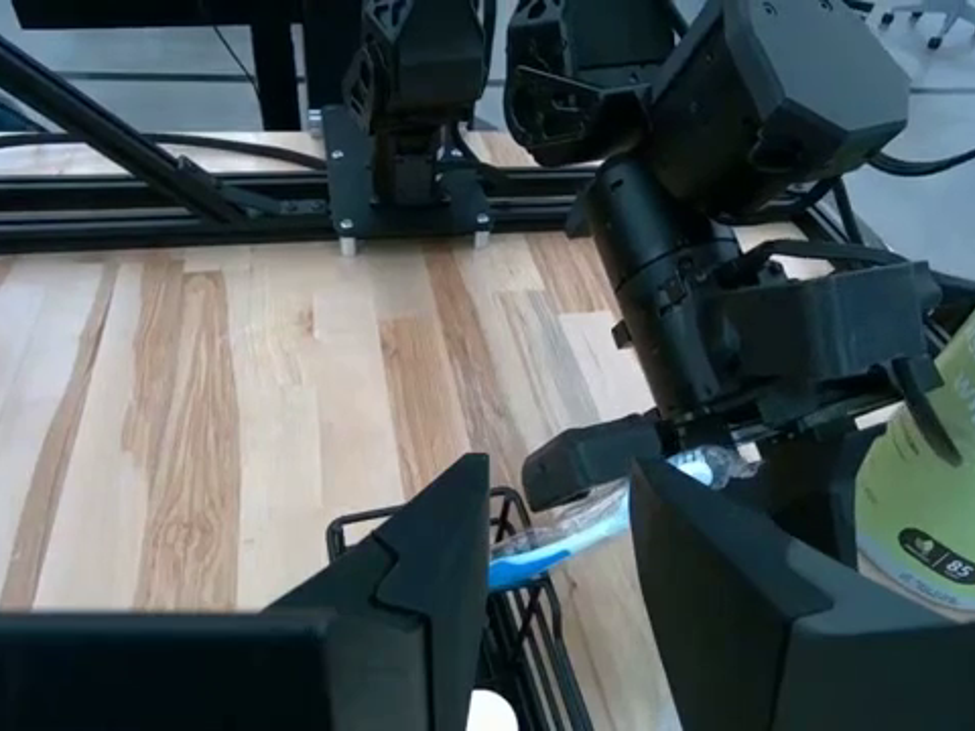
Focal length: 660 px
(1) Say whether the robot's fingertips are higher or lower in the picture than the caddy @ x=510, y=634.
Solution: Higher.
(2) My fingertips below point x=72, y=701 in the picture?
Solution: No.
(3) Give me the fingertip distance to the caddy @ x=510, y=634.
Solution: About 0.228 m.
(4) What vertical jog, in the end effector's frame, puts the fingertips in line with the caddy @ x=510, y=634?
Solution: Down by 0.171 m.
